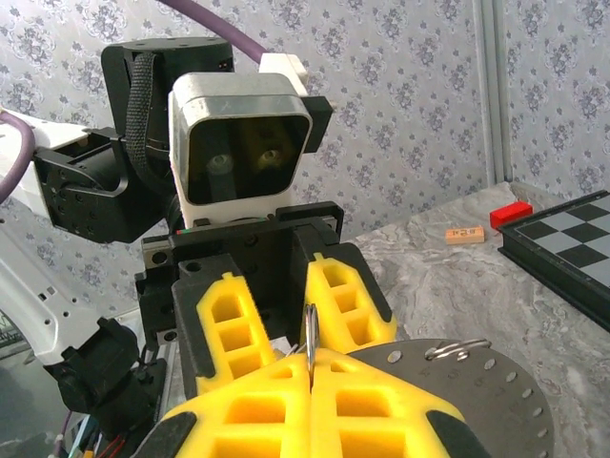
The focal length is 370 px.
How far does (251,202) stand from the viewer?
165 millimetres

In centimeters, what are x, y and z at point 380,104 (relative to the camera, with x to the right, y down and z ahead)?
(14.5, -24.3, 72.3)

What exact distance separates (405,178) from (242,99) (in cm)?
71.5

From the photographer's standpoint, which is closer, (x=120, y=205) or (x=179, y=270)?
(x=179, y=270)

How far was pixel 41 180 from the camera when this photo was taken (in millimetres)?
246

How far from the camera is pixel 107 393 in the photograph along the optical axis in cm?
42.7

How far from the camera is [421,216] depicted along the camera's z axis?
0.753 meters

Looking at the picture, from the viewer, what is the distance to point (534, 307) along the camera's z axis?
0.463 meters

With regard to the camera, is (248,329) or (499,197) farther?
(499,197)

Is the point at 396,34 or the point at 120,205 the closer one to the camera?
the point at 120,205

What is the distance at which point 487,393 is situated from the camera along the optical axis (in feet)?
0.350

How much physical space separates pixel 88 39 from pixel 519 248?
28.92 inches

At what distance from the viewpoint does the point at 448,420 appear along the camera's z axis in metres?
0.060

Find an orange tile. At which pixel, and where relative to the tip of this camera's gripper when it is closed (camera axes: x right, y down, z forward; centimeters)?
(466,234), offset (26.9, -2.7, 53.2)

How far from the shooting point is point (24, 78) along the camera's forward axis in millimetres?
591

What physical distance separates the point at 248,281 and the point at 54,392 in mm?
608

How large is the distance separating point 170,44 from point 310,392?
18.5 cm

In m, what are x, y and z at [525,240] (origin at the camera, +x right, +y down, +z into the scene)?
(0.308, 0.016, 0.518)
